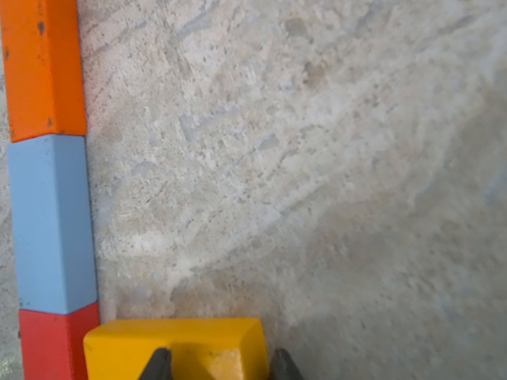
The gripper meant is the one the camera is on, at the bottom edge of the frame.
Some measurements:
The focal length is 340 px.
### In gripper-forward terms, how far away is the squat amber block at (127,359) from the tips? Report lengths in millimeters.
6 millimeters more.

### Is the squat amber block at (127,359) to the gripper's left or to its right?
Left for the squat amber block at (127,359).

